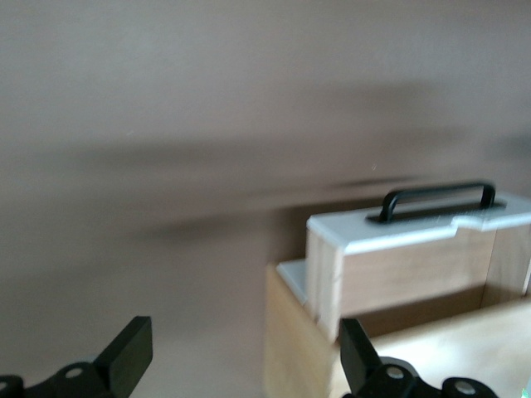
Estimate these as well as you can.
To grab the handle, do I steer left or right?
Should be right.
How far ahead, along the approach direction, is the handle from the gripper fingers?
Approximately 21.3 centimetres.
How much up or down, in gripper terms, separates the jaws' aim from the handle?
Around 5.0 centimetres up, I think.
